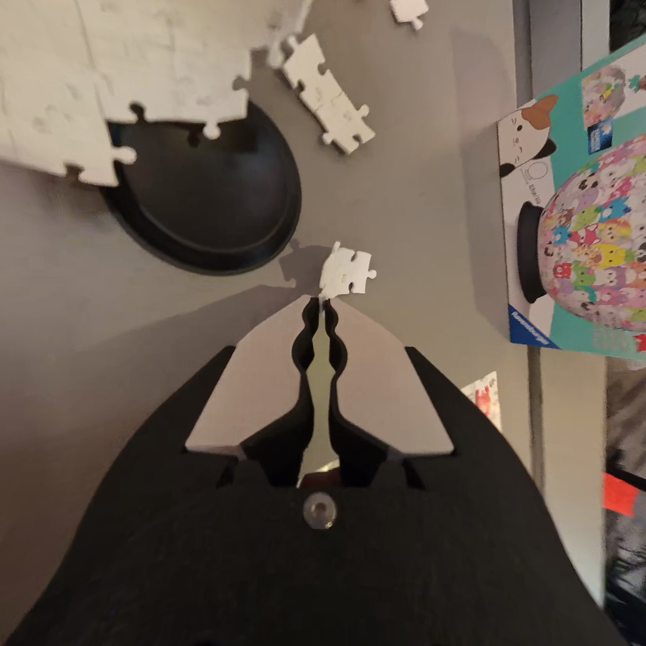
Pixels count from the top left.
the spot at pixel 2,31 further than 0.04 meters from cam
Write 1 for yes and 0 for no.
1
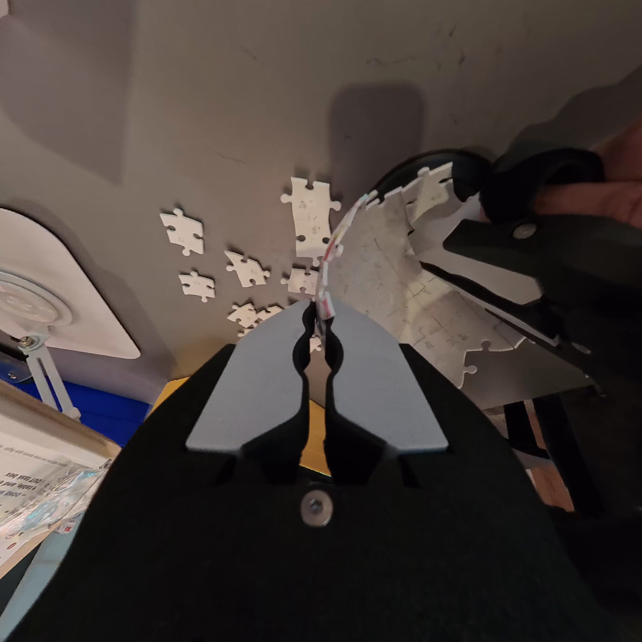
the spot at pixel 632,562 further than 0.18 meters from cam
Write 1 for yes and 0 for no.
1
